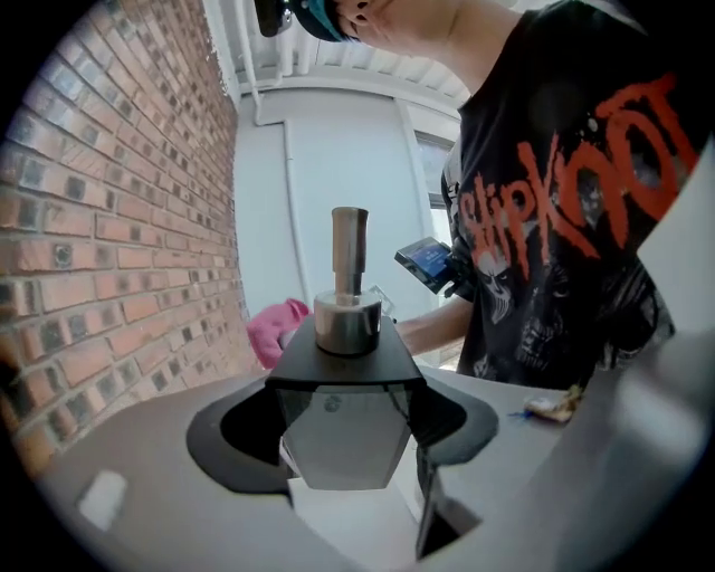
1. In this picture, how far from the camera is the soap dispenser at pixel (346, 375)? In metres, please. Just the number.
0.071
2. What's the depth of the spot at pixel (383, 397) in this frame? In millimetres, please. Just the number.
68
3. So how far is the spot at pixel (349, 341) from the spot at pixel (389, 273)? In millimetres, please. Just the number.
1150
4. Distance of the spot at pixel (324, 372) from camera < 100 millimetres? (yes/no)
Yes.
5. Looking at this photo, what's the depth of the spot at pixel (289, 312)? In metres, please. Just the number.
0.180
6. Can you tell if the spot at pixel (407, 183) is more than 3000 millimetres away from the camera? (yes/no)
No.
